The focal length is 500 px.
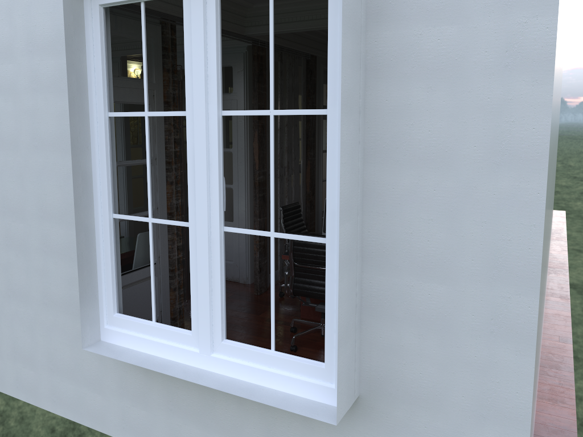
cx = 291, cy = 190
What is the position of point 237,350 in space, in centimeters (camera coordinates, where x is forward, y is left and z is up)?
(243, 26, -77)

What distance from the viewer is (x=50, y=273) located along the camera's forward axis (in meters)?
3.22

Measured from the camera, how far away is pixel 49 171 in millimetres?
3105

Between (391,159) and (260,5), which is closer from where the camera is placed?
(391,159)

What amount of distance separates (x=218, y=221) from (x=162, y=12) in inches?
92.5

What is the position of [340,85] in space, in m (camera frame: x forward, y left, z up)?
(2.01, -0.20, 0.42)

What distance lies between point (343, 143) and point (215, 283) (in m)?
0.99

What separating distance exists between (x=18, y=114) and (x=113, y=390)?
181 centimetres

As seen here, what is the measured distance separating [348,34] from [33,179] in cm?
230

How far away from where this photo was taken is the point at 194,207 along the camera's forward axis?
96.4 inches

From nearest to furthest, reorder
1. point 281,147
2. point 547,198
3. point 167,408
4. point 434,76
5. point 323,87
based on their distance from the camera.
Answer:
1. point 434,76
2. point 547,198
3. point 167,408
4. point 281,147
5. point 323,87

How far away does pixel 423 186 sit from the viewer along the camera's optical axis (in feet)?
6.68

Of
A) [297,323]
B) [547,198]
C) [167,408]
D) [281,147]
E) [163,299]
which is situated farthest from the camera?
[281,147]

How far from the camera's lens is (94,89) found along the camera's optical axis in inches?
105

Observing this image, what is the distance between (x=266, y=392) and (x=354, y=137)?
4.02 feet

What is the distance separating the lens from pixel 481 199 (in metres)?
1.94

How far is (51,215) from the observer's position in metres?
3.14

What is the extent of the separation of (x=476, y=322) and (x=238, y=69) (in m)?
4.41

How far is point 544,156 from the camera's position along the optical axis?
1822 millimetres

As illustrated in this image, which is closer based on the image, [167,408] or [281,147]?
[167,408]

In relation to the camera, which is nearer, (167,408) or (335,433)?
(335,433)

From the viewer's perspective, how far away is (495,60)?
6.10ft

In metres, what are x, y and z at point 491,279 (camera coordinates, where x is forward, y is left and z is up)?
(1.95, -0.78, -0.35)
